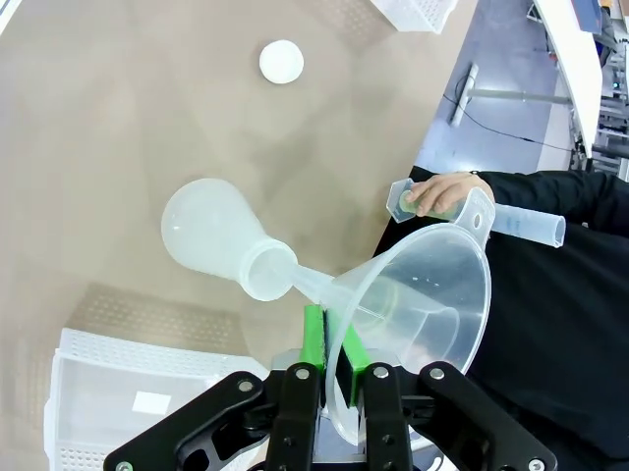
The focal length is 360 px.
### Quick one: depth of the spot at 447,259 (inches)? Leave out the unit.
6.4

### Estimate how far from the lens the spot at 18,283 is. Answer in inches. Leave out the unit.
10.8

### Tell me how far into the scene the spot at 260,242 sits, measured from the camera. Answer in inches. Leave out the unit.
10.2

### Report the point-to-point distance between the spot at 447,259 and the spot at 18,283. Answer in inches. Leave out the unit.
15.5

